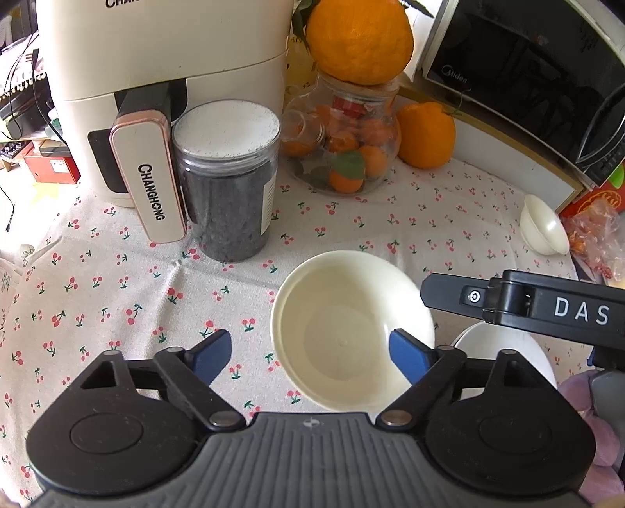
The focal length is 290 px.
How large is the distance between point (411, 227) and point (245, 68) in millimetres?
234

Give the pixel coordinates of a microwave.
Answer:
(527, 70)

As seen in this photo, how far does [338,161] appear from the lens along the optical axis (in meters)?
0.28

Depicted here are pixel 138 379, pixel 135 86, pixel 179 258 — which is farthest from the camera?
pixel 179 258

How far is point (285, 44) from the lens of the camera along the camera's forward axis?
19.4cm

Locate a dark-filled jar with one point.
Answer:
(230, 187)

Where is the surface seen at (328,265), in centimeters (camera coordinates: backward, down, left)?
(-19.4, 0.0, -1.2)

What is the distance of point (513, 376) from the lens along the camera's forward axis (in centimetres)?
7.5

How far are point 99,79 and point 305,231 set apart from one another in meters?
0.22

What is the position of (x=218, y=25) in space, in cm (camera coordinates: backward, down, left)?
(-13.3, -15.6, 5.9)

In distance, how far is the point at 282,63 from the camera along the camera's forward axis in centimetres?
20.5

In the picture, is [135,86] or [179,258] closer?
[135,86]

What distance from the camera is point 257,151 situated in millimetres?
156

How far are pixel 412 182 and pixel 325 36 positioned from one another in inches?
8.64

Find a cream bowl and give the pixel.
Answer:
(343, 324)

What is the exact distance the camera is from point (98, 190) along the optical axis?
0.22 metres

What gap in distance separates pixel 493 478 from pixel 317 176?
299 mm

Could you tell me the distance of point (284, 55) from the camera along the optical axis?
20.3cm

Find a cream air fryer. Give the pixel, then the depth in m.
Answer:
(156, 78), 0.144 m

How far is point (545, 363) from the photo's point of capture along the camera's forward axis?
205mm

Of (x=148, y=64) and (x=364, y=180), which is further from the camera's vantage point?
(x=364, y=180)

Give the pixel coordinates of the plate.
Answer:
(504,344)
